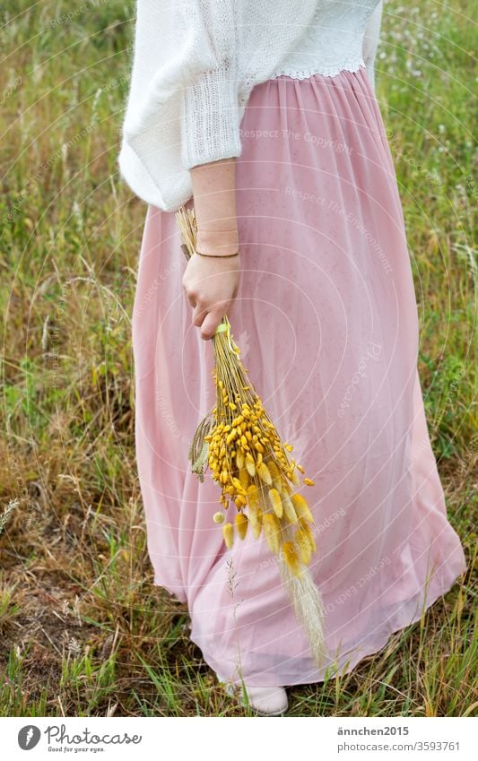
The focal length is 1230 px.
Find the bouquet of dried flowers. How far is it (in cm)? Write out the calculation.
Location: (255, 471)
Endpoints: (176, 213), (319, 665)
Size in the image = √((319 − 176)² + (665 − 213)²) = 474 px
Actual size ≈ 68.0 cm
Depth = focal length × actual size ÷ size in the image = 1230 × 68.0 ÷ 474 = 176.5 cm
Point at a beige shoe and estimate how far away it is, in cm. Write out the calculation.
Location: (260, 697)
Endpoints: (218, 678), (287, 706)
Size in the image = √((287 − 218)² + (706 − 678)²) = 74 px
Actual size ≈ 12.3 cm
Depth = focal length × actual size ÷ size in the image = 1230 × 12.3 ÷ 74 = 204.4 cm
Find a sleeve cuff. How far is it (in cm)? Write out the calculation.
Location: (211, 119)
Endpoints: (204, 163), (218, 69)
Size in the image = √((218 − 204)² + (163 − 69)²) = 95 px
Actual size ≈ 12.9 cm
Depth = focal length × actual size ÷ size in the image = 1230 × 12.9 ÷ 95 = 167.0 cm
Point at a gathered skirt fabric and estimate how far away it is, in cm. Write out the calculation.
Location: (308, 390)
Endpoints: (294, 681), (303, 81)
Size in the image = √((303 − 294)² + (681 − 81)²) = 600 px
Actual size ≈ 95.2 cm
Depth = focal length × actual size ÷ size in the image = 1230 × 95.2 ÷ 600 = 195.2 cm
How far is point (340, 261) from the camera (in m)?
1.84
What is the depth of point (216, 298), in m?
1.71
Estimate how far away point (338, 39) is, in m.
1.77
